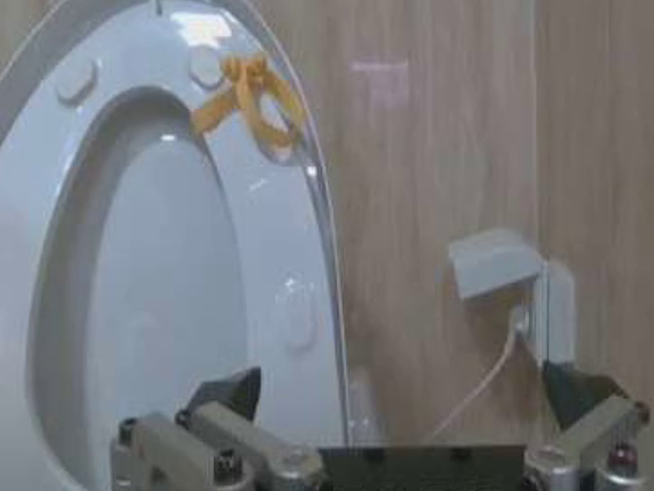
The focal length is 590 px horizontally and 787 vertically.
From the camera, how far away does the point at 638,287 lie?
562mm

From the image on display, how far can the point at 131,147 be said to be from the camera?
2.040 feet

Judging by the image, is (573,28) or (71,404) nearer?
(71,404)

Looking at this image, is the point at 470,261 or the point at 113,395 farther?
the point at 470,261

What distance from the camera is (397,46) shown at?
0.86 meters

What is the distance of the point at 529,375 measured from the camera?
878 millimetres

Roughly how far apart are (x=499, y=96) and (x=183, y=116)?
1.574ft

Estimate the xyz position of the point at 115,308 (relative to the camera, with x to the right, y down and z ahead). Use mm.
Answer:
(-214, 47, 621)

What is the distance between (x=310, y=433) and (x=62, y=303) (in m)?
0.27

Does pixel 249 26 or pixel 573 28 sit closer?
pixel 249 26

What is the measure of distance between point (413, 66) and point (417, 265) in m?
0.23

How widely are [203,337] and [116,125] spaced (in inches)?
7.21

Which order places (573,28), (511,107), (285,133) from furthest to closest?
(511,107)
(573,28)
(285,133)

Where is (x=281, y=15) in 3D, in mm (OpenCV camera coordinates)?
(-66, -254, 858)

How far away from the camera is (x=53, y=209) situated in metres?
0.58

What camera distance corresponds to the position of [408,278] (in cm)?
89.6

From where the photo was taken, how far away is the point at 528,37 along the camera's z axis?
0.84 metres

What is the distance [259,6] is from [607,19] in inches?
19.02

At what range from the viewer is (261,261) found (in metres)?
0.55

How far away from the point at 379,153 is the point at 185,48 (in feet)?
1.18

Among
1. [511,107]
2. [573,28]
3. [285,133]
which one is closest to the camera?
[285,133]

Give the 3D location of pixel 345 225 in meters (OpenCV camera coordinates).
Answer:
(0.029, -0.024, 0.890)

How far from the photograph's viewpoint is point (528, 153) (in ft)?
2.84
